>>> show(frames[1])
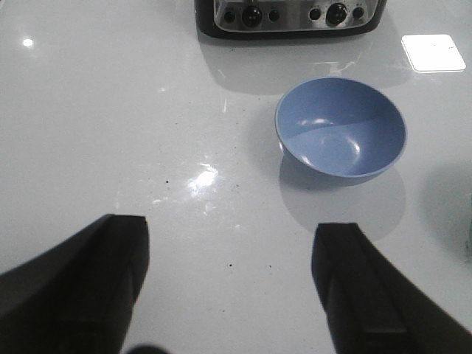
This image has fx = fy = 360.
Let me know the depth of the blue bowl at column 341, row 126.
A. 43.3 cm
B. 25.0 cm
A

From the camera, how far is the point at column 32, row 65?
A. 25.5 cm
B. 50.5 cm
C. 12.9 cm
B

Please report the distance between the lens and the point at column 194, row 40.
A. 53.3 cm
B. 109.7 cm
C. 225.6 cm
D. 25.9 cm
A

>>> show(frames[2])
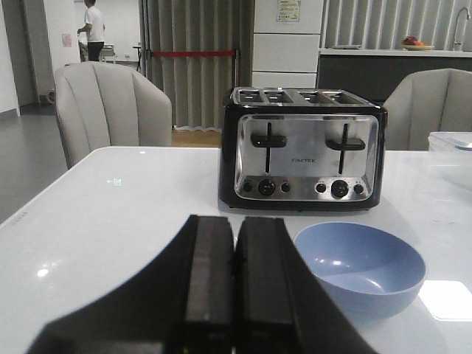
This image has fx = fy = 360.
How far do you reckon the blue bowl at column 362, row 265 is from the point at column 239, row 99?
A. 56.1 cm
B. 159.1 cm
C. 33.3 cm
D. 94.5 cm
C

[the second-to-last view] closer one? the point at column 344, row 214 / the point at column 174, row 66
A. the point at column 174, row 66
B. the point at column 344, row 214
B

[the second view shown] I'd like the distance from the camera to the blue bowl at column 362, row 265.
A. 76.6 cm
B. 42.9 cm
B

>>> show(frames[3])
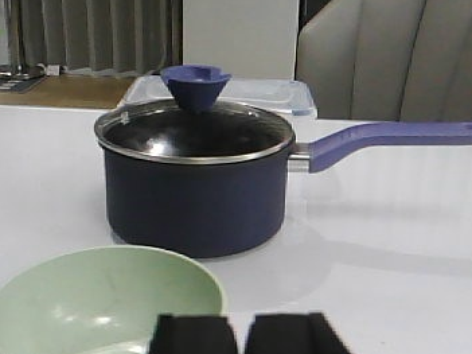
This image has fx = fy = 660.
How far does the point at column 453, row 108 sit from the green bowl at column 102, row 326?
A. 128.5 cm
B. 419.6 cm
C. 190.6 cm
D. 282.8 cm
A

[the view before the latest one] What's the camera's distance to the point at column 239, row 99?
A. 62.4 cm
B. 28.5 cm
A

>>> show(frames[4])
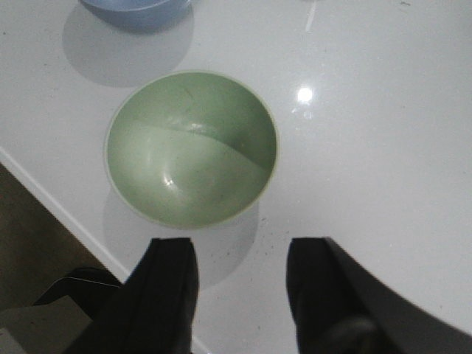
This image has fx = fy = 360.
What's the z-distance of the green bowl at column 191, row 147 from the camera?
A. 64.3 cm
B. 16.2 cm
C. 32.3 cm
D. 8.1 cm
C

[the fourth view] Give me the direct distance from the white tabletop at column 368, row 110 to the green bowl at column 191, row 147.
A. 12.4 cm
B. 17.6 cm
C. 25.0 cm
B

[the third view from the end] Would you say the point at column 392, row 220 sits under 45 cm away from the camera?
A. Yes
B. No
B

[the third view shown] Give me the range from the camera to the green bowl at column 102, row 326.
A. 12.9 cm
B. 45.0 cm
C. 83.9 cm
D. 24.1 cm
B

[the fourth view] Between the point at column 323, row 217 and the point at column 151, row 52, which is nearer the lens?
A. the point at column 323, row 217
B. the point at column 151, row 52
A

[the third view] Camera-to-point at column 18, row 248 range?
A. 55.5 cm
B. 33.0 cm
A

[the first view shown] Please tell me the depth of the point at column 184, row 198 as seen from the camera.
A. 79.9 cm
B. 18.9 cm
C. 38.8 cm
C

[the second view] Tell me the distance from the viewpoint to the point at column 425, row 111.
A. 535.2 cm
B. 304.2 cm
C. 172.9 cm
C

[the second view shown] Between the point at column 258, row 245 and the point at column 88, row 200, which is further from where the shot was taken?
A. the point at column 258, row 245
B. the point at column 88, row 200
B

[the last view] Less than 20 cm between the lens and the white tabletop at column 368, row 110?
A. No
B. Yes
A

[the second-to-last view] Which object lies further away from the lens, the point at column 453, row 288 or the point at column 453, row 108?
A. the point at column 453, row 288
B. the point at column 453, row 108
B

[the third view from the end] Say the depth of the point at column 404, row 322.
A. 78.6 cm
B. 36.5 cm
B

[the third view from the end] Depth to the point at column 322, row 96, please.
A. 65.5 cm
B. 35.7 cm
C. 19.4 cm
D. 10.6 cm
A

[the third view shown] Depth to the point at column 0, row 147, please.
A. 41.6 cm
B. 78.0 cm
B

